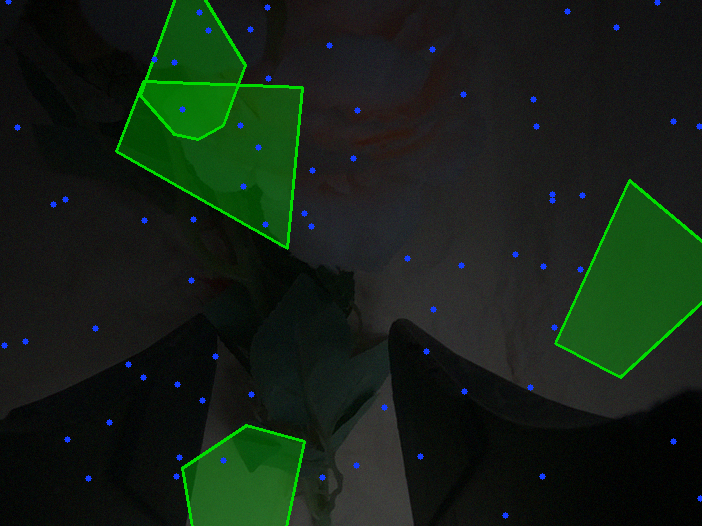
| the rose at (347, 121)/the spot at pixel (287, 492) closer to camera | rose at (347, 121) |
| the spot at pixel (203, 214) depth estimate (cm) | 10.9 |
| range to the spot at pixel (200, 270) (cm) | 13.6 |
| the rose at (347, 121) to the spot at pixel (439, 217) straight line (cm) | 8.5 |
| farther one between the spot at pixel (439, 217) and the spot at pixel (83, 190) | spot at pixel (439, 217) |
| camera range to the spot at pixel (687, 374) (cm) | 19.4 |
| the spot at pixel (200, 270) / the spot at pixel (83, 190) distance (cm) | 3.8 |
